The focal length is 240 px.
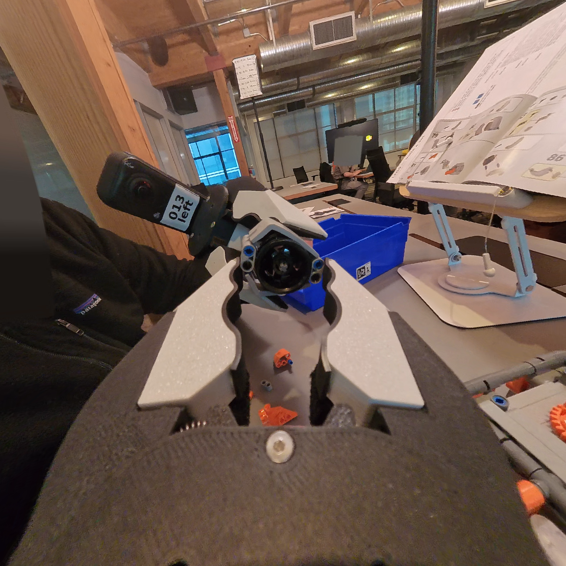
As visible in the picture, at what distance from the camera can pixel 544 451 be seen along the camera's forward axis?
103 mm

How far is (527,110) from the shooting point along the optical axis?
30.2 centimetres

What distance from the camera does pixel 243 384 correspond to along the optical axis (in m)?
0.081

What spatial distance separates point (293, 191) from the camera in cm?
214.7

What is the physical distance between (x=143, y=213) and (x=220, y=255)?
8.0 centimetres

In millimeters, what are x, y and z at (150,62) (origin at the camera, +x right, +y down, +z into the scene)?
(-2303, -3838, 4136)

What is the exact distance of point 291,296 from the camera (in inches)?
19.52

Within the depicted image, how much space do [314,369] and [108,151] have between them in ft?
2.425

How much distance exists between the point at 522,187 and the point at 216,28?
571.2 centimetres

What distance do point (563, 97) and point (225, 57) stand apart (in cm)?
563.9

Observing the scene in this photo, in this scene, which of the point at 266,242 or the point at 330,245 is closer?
the point at 266,242

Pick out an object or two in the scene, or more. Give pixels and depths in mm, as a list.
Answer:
- partly built model [536, 413]: 124 mm
- blue bin [367, 239]: 449 mm
- white stand [460, 291]: 393 mm

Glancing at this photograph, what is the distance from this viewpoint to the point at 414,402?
0.204 feet

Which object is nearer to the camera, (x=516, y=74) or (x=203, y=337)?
(x=203, y=337)

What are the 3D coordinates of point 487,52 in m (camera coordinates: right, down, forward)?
(0.382, -0.429, 0.443)

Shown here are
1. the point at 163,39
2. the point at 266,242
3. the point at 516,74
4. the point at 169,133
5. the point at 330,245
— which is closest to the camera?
the point at 266,242

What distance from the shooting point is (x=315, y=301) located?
1.433ft

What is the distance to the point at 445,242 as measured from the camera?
18.01 inches
